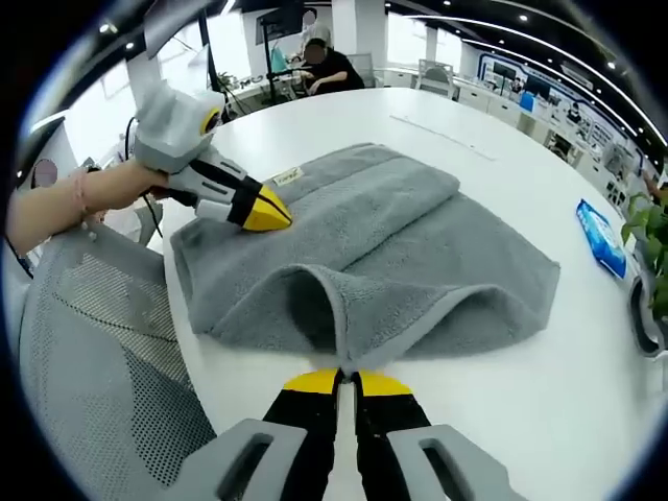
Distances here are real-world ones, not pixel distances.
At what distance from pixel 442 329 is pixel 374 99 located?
819mm

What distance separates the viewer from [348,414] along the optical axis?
12.5 centimetres

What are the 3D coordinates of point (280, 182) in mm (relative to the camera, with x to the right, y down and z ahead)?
(-85, -112, 271)

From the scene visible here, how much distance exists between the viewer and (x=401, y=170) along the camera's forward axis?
0.276m

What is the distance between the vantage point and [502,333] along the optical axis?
0.147m

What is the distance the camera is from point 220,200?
0.168 meters

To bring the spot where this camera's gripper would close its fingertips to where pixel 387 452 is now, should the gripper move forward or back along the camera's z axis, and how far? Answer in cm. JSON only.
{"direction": "back", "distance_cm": 8.1}

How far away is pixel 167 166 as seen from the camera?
0.120 meters

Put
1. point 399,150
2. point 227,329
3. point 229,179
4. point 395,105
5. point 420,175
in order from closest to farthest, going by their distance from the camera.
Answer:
point 227,329, point 229,179, point 420,175, point 399,150, point 395,105

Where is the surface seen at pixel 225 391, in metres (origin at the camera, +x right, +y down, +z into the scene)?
(-0.092, 0.098, 0.134)

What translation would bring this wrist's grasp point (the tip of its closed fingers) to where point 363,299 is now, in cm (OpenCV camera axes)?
(0.1, -3.5, 0.8)

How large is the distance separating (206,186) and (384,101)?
2.406 ft

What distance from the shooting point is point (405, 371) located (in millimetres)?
142

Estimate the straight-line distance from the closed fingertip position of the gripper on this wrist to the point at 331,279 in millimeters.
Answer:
52

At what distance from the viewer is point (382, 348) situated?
0.412ft

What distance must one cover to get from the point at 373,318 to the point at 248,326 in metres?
0.096

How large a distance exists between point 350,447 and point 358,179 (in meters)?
0.280

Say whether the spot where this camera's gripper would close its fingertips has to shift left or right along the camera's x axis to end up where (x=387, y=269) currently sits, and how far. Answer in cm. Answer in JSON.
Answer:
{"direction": "right", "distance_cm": 2.7}

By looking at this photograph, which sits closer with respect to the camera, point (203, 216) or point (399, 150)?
point (203, 216)

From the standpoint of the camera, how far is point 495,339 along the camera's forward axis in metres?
0.146

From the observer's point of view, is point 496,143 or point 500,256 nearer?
point 500,256

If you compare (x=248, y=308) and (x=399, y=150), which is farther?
(x=399, y=150)

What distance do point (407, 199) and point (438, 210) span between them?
0.139ft

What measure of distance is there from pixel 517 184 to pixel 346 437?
18.04 inches

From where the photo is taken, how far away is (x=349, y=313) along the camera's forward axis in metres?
0.130

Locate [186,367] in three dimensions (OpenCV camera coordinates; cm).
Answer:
(-14.3, 9.2, 14.7)

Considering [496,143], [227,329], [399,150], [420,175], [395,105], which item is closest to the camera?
[227,329]
